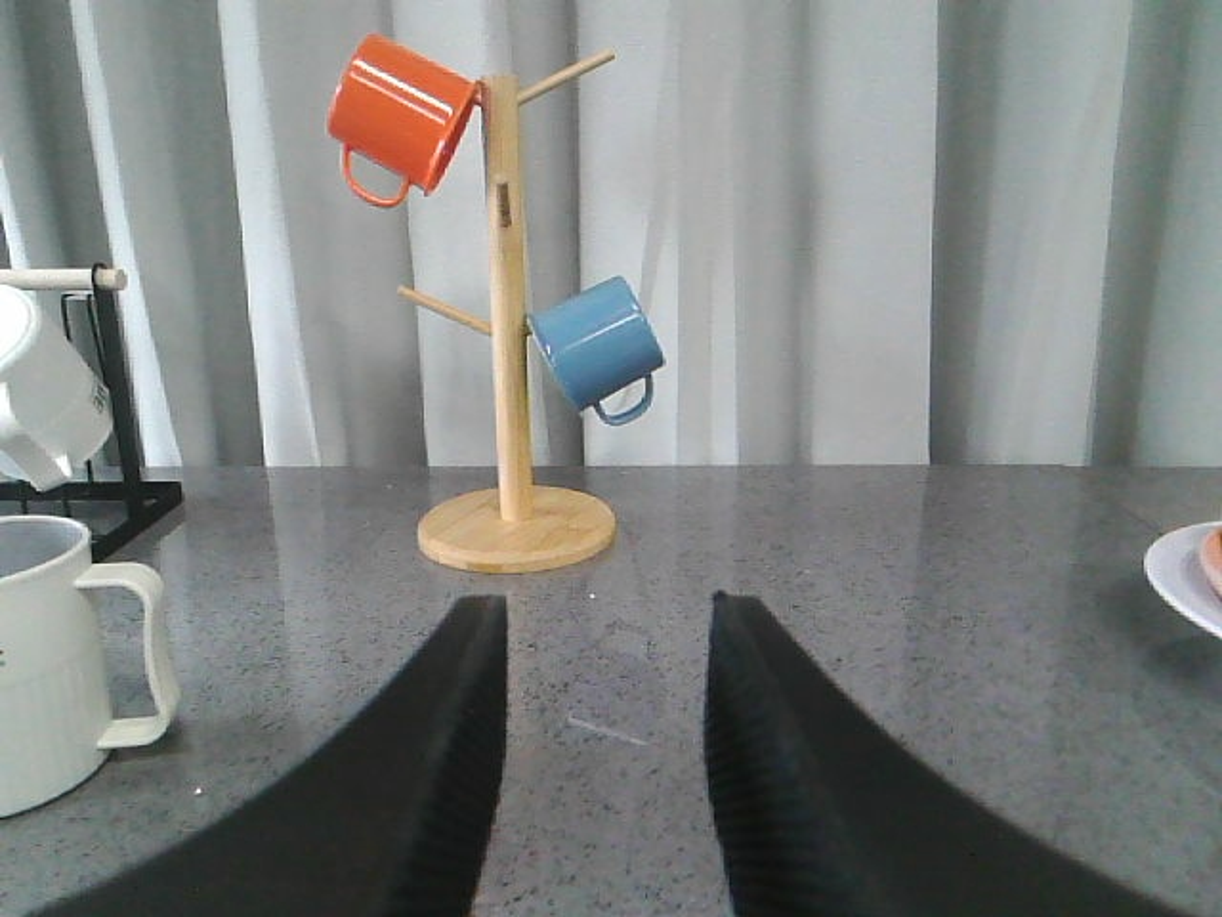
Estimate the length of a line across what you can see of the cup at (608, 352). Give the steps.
Actual span ≈ 6.7 cm
Endpoints: (556, 379), (652, 331)
Span in pixels = sqrt((652 - 556)^2 + (379 - 331)^2) = 107 px
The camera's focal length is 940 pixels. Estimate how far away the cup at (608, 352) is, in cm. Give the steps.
Distance from the camera = focal length * actual span / span in pixels = 940 * 6.7 / 107 = 58.9 cm
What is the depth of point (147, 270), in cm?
74.9
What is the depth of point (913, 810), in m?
0.070
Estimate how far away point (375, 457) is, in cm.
81.3
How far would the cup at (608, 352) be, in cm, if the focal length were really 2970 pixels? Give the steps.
Distance from the camera = focal length * actual span / span in pixels = 2970 * 6.7 / 107 = 186.0 cm
